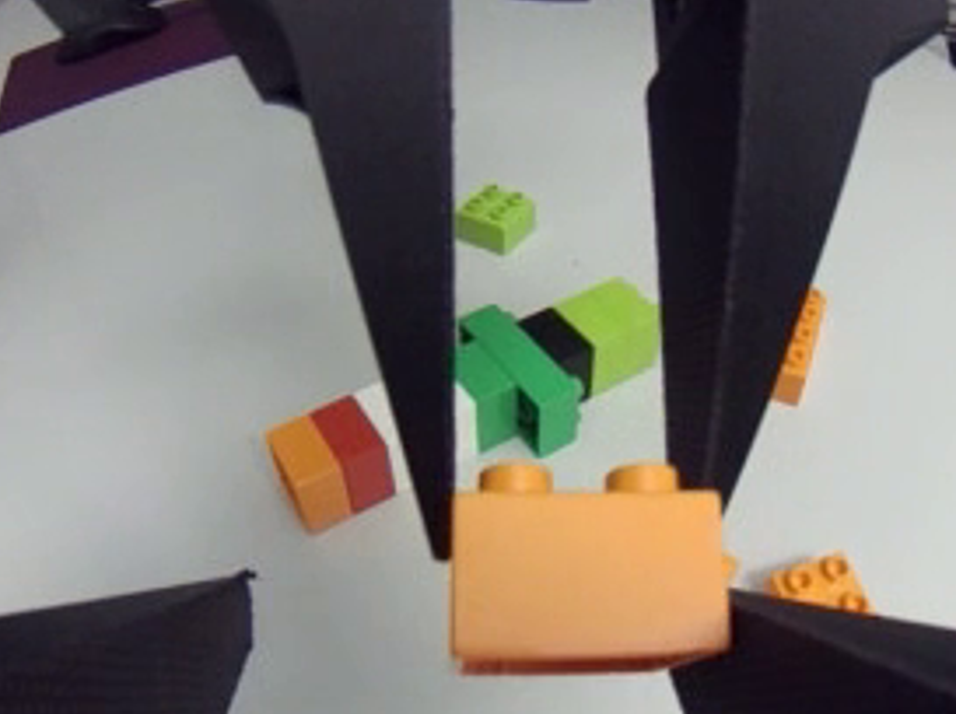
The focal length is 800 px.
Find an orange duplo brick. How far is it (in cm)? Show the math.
Location: (586, 568)
Edges: (453, 568), (723, 568)
Size in pixels = 723 - 453 = 270 px
Real size: about 3.1 cm
Distance = focal length * real size / size in pixels = 800 * 3.1 / 270 = 9.2 cm
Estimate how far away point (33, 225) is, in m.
0.488
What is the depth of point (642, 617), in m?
0.085
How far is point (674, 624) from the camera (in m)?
0.085
